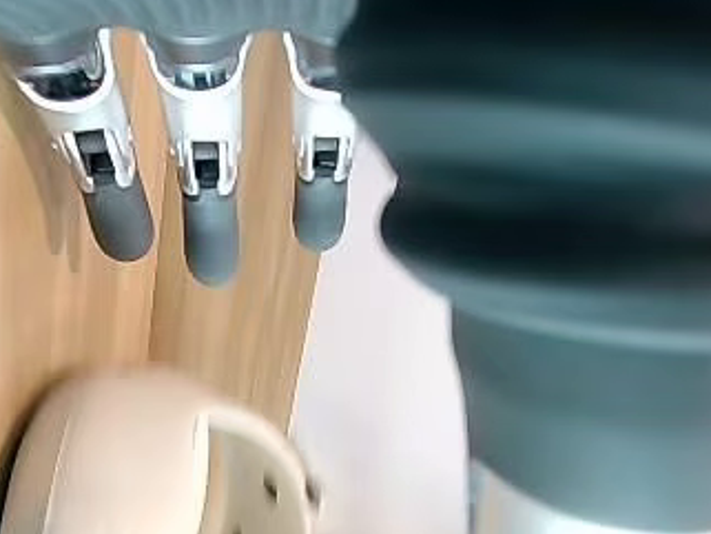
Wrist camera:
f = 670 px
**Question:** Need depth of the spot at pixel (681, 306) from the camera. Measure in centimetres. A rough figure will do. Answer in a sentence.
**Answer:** The depth of the spot at pixel (681, 306) is 6 centimetres.

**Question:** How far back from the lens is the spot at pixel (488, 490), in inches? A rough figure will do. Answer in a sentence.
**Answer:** In this image, the depth of the spot at pixel (488, 490) is roughly 3 inches.

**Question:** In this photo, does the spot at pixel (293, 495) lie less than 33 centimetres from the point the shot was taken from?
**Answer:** yes

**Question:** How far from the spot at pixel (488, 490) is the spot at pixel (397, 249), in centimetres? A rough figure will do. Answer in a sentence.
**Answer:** The actual distance between the spot at pixel (397, 249) and the spot at pixel (488, 490) is close to 3 centimetres.

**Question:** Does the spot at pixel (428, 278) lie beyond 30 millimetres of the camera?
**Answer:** yes

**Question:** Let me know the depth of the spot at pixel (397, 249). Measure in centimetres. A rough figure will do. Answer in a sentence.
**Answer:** The spot at pixel (397, 249) is at a depth of 7 centimetres.

